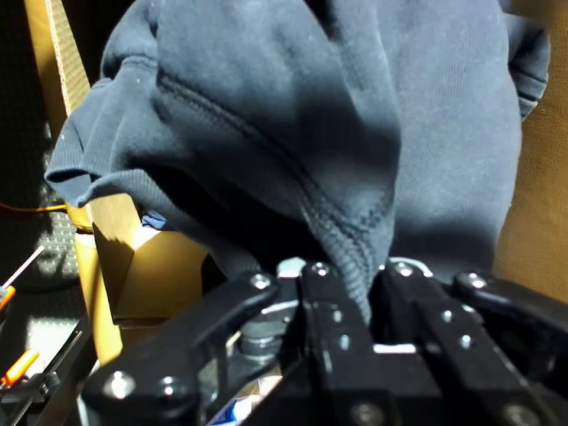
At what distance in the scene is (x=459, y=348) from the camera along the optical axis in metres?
0.091

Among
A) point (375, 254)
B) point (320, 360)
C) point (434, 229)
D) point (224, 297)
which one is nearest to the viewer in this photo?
point (320, 360)

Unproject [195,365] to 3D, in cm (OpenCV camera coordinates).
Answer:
(-1.9, 3.3, 9.2)

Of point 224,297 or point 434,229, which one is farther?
point 434,229

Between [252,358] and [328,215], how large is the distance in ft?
0.171

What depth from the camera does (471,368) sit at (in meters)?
0.083

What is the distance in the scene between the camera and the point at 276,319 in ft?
0.395

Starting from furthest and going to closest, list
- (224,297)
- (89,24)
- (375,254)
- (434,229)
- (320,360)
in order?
(89,24) > (434,229) > (375,254) > (224,297) > (320,360)

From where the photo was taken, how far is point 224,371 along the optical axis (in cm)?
11.1

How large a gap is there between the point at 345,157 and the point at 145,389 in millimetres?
93

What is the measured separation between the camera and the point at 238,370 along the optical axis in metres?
0.120

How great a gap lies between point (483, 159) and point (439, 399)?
133mm

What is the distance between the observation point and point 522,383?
78 mm

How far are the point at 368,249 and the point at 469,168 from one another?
7.3cm

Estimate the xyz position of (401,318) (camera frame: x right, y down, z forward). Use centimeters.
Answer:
(3.3, 3.0, 12.3)

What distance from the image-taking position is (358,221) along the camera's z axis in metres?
0.147

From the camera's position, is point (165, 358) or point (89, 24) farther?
point (89, 24)

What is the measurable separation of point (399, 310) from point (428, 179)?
0.261 feet

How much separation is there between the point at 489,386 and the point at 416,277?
5.2 centimetres

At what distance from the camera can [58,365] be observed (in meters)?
0.721

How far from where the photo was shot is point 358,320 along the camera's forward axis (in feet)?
0.326

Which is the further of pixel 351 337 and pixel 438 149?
pixel 438 149

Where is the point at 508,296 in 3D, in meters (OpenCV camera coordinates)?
(0.059, 0.022, 0.118)
